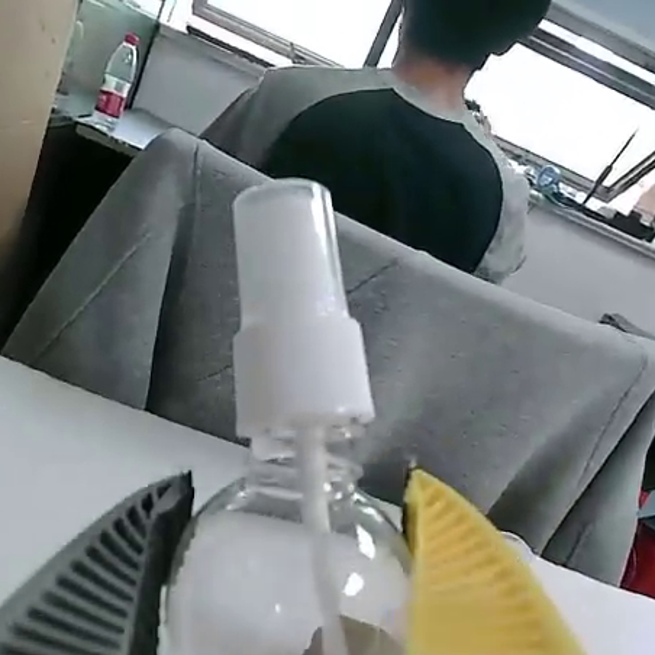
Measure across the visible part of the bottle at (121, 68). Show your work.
Physical span ~ 20.9 cm
Edge pixels: (102, 127), (133, 34)
Span in pixels = sqrt((133 - 102)**2 + (127 - 34)**2) = 98 px
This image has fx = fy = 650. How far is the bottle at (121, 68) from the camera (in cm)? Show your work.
Distance = focal length * physical span / span in pixels = 650 * 20.9 / 98 = 138.6 cm
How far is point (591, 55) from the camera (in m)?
2.030
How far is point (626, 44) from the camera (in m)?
1.984
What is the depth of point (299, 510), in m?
0.103
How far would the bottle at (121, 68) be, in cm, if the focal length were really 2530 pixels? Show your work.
Distance = focal length * physical span / span in pixels = 2530 * 20.9 / 98 = 539.6 cm
